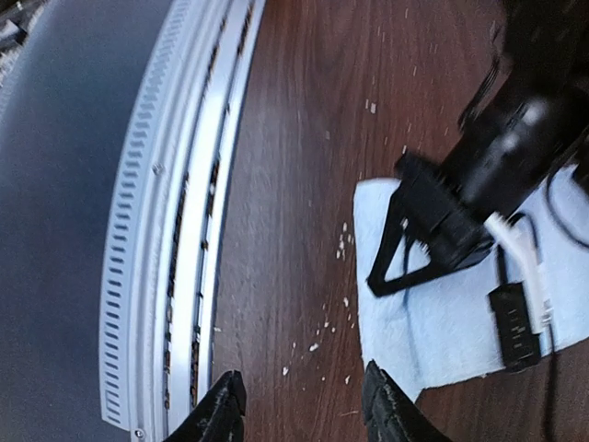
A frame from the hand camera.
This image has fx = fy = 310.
Is the part of the towel at column 442, row 331 lost if only the left half of the frame is kept?

Yes

Would shifting the gripper to the right, as the camera sees it, shrink its sideways misalignment with the metal rail at column 175, row 230?

No

